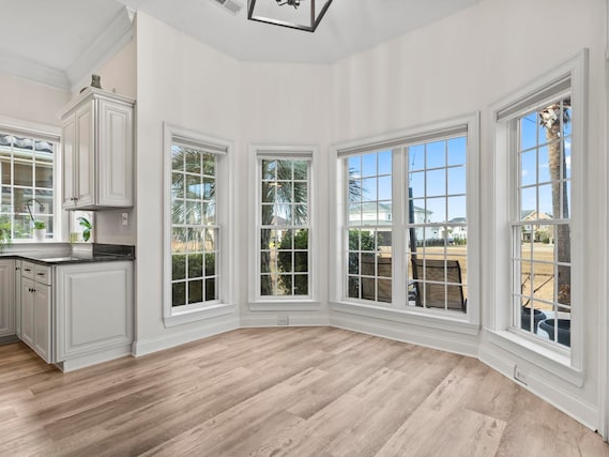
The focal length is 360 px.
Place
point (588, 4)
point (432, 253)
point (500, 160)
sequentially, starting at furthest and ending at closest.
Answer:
point (432, 253)
point (500, 160)
point (588, 4)

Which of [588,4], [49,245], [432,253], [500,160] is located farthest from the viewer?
[49,245]

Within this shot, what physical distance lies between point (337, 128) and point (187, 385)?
3151 mm

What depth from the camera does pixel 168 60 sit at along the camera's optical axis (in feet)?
12.0

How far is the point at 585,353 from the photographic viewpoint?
2.21 m

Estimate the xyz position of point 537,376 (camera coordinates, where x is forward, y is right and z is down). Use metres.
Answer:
(2.56, 1.67, 1.06)

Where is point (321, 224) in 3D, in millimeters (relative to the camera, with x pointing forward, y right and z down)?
(4337, 207, -53)

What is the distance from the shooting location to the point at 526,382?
2.65 metres

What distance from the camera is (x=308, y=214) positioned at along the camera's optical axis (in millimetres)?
4407

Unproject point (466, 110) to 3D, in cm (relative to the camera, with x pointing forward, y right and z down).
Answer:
(333, 151, -110)

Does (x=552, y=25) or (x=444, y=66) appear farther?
(x=444, y=66)

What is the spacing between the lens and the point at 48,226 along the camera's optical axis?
4528 mm

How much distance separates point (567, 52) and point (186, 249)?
370 cm

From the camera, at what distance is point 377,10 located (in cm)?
344

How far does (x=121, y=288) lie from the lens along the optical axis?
10.9 ft

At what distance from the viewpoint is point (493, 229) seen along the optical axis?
10.1 ft

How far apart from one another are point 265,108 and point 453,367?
11.2 feet

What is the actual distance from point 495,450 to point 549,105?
2.36 m

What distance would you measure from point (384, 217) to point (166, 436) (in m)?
2.94

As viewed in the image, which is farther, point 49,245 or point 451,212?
point 49,245

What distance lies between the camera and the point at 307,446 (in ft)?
6.25

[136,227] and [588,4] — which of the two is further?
[136,227]

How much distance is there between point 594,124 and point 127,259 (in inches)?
148
